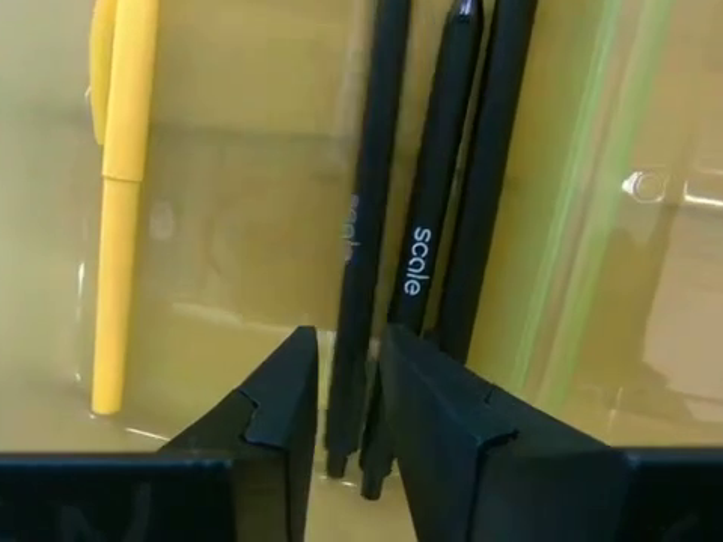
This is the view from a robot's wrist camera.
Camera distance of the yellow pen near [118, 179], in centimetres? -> 13.8
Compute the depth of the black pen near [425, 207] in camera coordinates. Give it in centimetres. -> 12.8
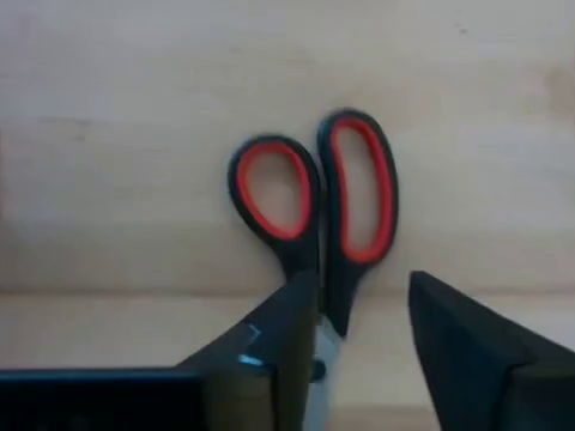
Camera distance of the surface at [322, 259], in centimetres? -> 17.4
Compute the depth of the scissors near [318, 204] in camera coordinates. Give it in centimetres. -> 16.9
